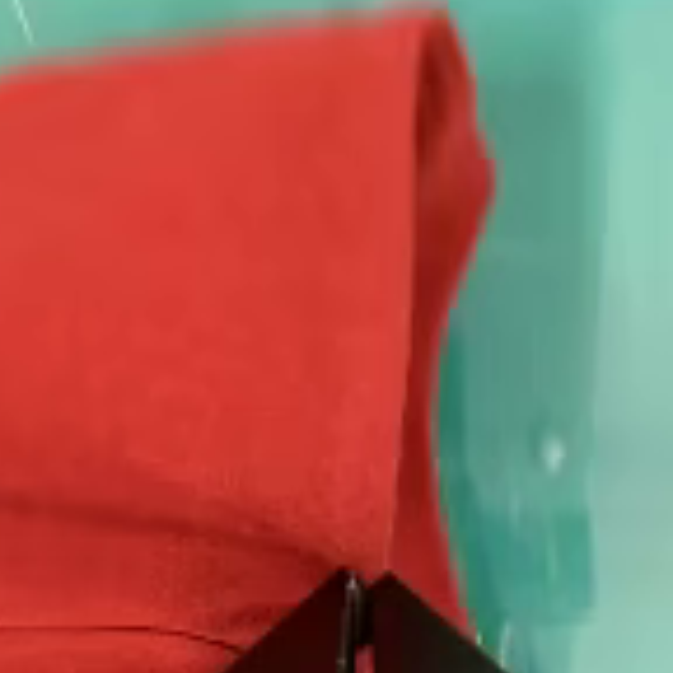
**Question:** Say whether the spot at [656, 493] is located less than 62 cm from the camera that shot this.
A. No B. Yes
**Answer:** B

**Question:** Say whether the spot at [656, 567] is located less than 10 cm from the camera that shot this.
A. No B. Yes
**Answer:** A

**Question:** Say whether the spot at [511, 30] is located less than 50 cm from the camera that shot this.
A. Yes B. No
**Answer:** A

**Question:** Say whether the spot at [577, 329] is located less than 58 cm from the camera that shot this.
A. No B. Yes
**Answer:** B

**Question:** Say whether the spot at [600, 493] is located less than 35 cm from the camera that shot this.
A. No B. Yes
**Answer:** B

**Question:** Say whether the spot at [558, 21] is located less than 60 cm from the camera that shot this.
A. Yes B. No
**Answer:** A

